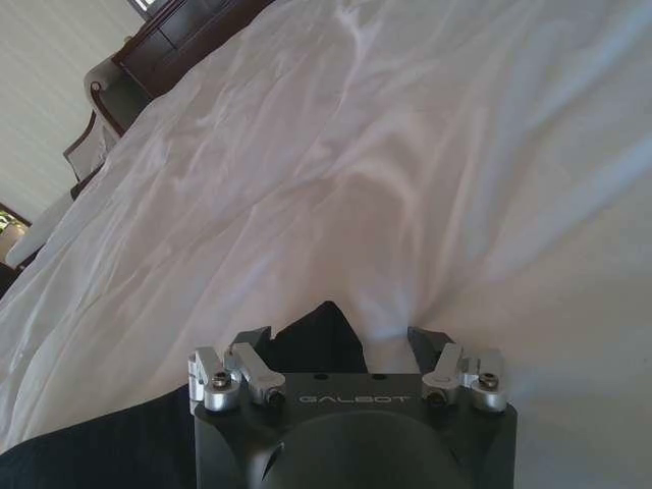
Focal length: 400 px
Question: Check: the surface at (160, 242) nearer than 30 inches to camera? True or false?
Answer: true

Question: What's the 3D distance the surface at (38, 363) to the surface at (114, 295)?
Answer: From the surface at (38, 363) to the surface at (114, 295) it is 4.7 inches.

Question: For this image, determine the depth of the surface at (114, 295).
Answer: The z-distance from the camera to the surface at (114, 295) is 16.4 inches.

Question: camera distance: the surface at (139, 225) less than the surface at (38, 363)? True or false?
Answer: false

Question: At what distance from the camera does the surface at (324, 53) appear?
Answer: The distance between the lens and the surface at (324, 53) is 21.3 inches.

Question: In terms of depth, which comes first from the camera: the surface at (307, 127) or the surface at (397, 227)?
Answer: Between the surface at (307, 127) and the surface at (397, 227), the one more in the foreground is the surface at (397, 227).

